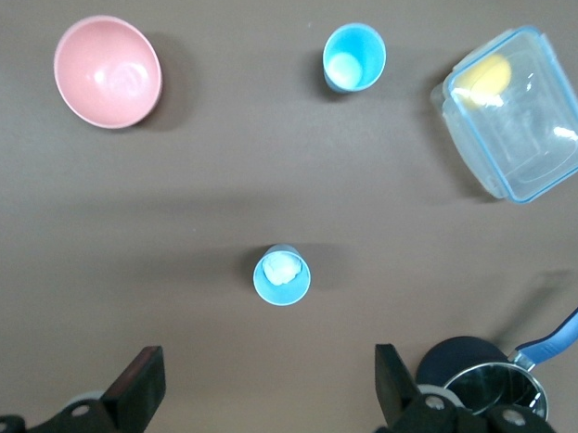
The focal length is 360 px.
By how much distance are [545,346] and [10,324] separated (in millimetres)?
802

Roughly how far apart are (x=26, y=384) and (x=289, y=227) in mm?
500

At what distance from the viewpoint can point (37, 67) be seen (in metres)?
0.505

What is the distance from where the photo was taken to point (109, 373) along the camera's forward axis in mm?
582

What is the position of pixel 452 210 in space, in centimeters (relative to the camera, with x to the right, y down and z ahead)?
(24.9, -1.0, 54.2)

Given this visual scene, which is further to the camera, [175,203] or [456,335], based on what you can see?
[456,335]

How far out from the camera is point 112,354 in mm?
577

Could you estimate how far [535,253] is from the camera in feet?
1.820

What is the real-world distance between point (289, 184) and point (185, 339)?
0.299 metres

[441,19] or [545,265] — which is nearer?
[441,19]

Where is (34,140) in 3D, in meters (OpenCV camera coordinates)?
(-0.368, -0.110, 0.521)

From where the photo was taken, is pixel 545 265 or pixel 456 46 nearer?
pixel 456 46

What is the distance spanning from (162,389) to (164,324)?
454mm

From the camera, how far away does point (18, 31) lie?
498 millimetres

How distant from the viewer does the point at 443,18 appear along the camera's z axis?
1.631 ft

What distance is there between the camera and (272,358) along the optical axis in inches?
22.90

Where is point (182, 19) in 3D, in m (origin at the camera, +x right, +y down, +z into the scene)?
(-0.147, -0.273, 0.496)

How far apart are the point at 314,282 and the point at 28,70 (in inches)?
20.18

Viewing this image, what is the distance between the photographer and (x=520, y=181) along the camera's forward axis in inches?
19.02

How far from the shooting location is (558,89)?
1.513 ft

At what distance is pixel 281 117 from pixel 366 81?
0.415ft
